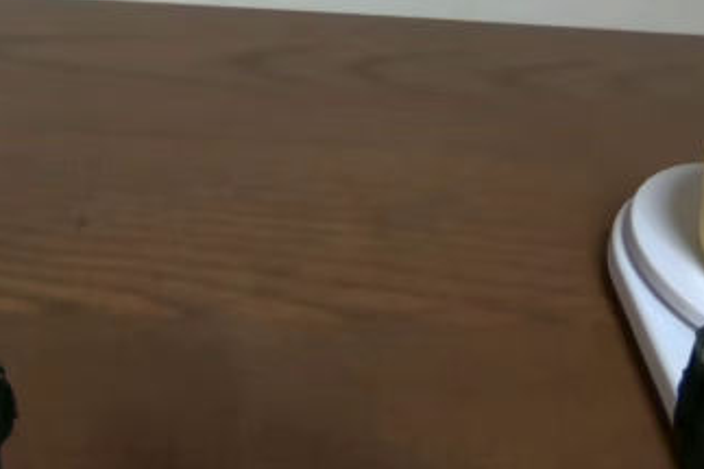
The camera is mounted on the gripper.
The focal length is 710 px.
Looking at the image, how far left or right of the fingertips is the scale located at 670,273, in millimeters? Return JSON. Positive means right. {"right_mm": 141}
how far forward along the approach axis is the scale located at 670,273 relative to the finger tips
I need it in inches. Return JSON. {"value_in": 7.1}
